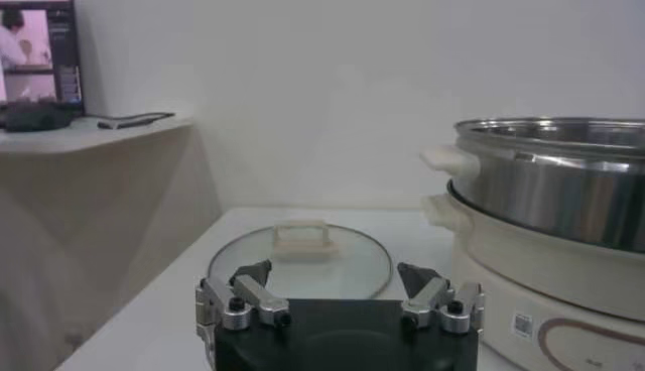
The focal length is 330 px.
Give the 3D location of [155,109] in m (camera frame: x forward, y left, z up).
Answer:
(0.733, 0.375, 0.172)

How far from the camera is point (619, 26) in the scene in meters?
0.608

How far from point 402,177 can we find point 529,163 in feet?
1.490

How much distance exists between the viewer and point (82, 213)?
829 millimetres

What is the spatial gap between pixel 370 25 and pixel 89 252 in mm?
885

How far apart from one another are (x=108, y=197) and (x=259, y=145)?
16.19 inches

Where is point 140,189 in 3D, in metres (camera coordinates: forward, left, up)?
(0.791, 0.441, -0.005)

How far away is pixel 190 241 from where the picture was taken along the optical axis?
2.677 feet

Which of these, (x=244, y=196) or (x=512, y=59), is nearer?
(x=512, y=59)

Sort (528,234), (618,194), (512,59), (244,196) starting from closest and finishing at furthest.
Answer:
(618,194) < (528,234) < (512,59) < (244,196)

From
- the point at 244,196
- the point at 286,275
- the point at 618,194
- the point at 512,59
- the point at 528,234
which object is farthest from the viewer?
the point at 244,196

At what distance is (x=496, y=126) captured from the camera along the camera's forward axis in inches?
17.56

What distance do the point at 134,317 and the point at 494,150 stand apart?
1.509 feet

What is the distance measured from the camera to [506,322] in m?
0.308

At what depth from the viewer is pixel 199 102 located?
2.361 feet

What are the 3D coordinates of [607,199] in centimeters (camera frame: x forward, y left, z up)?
(23.5, -20.3, -0.9)

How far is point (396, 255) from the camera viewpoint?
541 millimetres

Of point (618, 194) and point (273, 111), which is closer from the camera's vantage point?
point (618, 194)

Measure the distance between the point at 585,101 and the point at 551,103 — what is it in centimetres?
6.1

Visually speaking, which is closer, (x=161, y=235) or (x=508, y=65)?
(x=508, y=65)

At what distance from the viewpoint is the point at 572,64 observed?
0.632 meters

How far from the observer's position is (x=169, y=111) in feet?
2.391

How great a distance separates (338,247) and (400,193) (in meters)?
0.238
